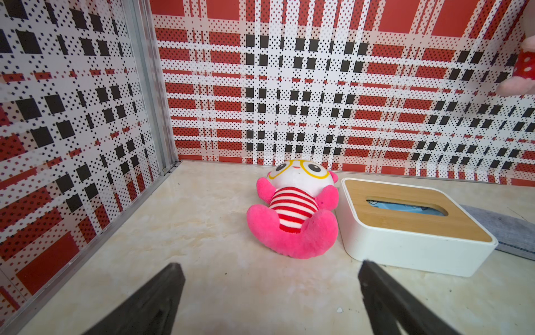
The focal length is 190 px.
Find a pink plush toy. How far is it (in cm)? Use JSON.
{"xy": [292, 214], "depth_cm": 25.2}
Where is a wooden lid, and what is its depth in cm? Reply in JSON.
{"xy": [411, 229], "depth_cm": 24.8}
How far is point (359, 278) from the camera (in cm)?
9.8
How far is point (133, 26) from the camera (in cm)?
38.3
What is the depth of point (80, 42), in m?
0.294
